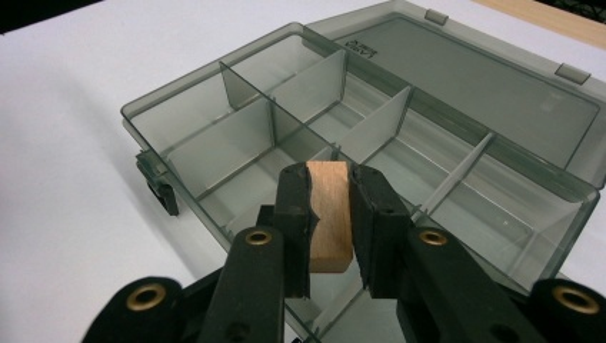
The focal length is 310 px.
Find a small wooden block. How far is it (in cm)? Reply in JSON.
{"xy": [330, 255], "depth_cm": 8.9}
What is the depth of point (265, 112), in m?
0.172
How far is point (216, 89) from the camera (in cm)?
19.9
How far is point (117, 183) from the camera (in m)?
0.186
